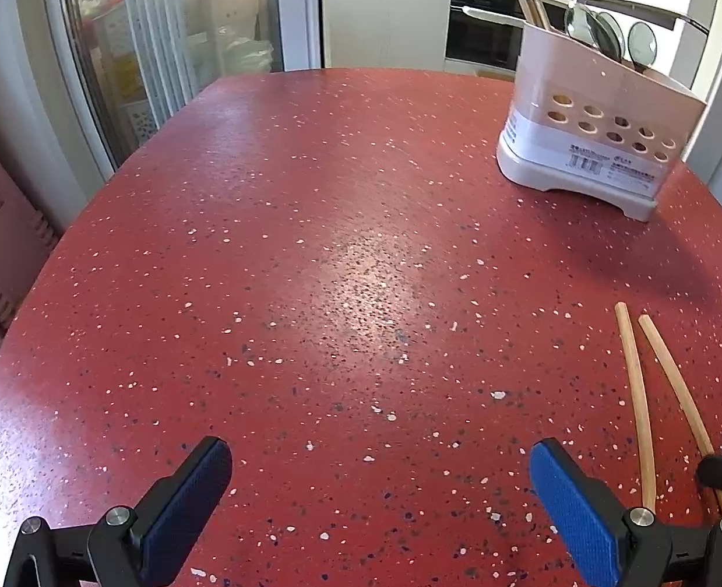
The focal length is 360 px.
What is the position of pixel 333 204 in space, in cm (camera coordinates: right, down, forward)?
(-2.0, -6.2, 24.5)

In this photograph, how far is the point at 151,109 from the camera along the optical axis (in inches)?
26.03

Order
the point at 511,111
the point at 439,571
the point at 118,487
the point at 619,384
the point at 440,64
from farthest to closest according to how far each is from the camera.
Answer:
the point at 440,64
the point at 511,111
the point at 619,384
the point at 118,487
the point at 439,571

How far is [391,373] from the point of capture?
0.530 feet

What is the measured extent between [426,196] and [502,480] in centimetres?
19.1

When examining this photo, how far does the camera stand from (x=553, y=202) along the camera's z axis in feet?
0.823

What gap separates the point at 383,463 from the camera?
0.135 m

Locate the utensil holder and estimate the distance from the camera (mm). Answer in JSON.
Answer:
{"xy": [598, 142], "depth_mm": 211}

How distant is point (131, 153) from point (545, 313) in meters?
1.081

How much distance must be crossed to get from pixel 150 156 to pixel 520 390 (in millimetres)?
414

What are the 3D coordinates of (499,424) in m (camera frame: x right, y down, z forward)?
(0.061, 0.057, 0.143)

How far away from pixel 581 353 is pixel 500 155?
0.603 ft

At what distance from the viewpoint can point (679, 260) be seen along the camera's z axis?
21.6cm

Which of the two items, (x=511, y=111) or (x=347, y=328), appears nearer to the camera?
(x=347, y=328)

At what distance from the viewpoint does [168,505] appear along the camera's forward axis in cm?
6.7

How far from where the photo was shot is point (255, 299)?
0.193 metres

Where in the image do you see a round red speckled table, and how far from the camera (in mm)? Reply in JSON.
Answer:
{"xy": [319, 288], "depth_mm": 196}

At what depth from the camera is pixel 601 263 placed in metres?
0.209

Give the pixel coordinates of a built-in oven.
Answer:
(479, 28)

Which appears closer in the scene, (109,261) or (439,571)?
(439,571)
